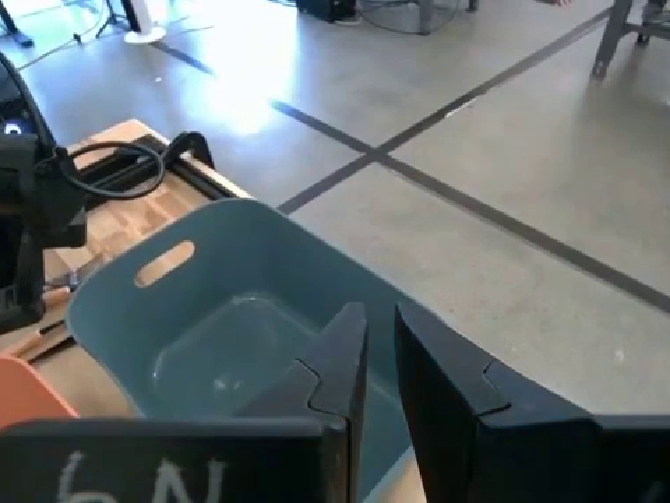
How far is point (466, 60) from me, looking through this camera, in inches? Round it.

112 in

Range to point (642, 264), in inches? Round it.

61 in

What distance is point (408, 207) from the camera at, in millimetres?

1872 mm

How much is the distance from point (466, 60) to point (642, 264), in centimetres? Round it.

182 cm

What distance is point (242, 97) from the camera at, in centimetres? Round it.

277 cm

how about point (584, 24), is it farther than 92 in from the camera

yes

